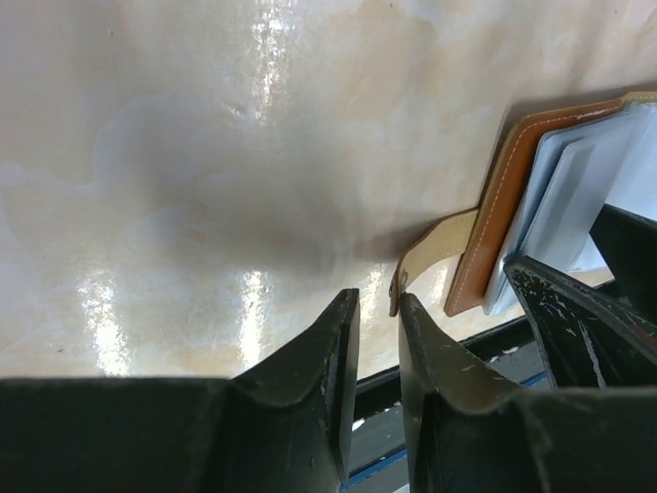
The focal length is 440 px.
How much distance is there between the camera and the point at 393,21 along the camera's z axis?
10.7cm

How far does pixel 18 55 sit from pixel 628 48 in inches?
7.45

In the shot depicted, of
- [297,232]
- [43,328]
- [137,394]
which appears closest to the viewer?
[137,394]

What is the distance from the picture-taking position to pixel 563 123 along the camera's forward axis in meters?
0.155

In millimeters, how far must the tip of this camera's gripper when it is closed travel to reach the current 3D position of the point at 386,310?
35

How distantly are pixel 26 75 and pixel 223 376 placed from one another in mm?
106

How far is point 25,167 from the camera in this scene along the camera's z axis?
90 millimetres

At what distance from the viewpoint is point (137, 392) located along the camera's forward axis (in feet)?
0.113

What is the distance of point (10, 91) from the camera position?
0.268 feet

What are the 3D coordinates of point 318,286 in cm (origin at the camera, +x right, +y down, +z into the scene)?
(-0.3, 1.3, 15.2)

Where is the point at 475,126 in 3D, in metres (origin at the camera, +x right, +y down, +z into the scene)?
(0.049, -0.040, 0.142)

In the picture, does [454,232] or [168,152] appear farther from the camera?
[454,232]

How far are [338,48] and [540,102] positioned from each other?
0.286 ft

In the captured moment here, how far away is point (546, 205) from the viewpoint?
0.559 ft

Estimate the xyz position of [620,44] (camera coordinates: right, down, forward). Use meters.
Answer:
(0.109, -0.076, 0.154)

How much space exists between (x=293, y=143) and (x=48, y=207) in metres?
0.054

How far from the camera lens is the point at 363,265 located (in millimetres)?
157

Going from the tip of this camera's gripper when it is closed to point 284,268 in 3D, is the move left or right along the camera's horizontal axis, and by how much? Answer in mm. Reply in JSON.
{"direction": "left", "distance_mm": 29}

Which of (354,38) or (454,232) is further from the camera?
(454,232)

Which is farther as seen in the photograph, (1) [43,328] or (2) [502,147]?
(2) [502,147]

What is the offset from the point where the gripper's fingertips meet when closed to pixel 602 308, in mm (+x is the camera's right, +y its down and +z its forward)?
(82, 3, 1)

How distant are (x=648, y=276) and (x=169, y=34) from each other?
0.214 m

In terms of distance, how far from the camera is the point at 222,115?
101 mm

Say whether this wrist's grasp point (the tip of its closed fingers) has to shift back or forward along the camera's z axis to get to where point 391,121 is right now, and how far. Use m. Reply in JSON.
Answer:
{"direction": "back", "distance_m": 0.024}

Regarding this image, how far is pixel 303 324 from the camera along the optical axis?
160 millimetres

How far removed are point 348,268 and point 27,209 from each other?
91 millimetres

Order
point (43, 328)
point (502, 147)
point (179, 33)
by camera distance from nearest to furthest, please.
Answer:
point (179, 33) → point (43, 328) → point (502, 147)
